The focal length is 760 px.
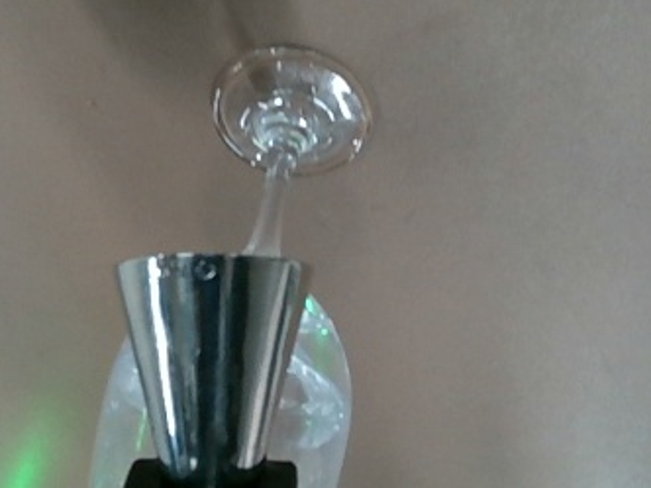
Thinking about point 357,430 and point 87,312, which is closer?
point 87,312

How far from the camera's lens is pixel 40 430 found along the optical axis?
0.616 m

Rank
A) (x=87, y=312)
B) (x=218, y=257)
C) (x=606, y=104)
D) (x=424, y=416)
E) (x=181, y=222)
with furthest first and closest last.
(x=424, y=416) > (x=87, y=312) > (x=181, y=222) > (x=606, y=104) > (x=218, y=257)

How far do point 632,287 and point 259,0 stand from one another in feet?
0.769

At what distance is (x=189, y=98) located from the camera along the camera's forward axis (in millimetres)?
329

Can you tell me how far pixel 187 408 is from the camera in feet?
0.454

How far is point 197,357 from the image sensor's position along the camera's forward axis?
13.8 cm

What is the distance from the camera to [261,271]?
140 mm

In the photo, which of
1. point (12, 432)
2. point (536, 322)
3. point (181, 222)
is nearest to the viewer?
point (181, 222)

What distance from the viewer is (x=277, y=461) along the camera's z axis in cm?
15.8

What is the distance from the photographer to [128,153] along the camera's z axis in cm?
35.9

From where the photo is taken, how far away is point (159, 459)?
146 mm

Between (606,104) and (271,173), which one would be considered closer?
(606,104)

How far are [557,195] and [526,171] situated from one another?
2.0cm

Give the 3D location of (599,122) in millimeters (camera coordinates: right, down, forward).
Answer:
(110, -49, 316)

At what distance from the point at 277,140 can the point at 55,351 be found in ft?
0.889

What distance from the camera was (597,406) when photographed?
1.580 ft

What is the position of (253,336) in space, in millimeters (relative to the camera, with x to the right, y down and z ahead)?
(-13, 17, 140)

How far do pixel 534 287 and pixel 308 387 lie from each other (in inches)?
7.90

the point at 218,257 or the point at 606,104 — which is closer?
the point at 218,257

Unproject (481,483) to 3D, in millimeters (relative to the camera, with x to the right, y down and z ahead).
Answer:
(116, 180, 583)

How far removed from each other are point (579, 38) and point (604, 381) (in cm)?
24.2

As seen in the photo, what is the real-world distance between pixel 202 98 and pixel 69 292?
0.189 metres
